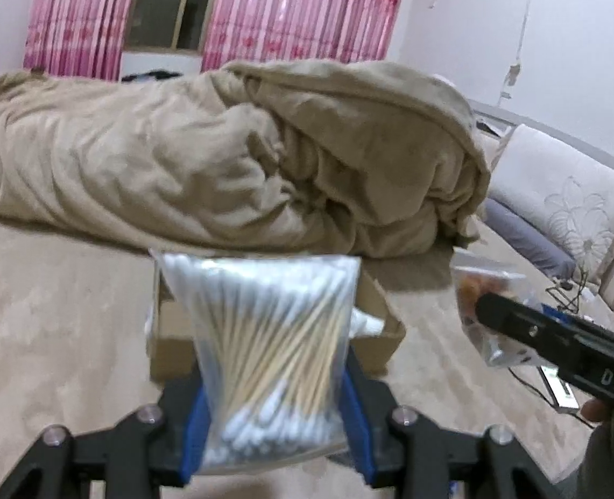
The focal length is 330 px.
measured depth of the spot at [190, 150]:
16.4 inches
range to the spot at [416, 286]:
22.8 inches
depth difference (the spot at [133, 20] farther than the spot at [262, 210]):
58.3 inches
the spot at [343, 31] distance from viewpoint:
92.0 inches
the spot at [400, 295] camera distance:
20.9 inches
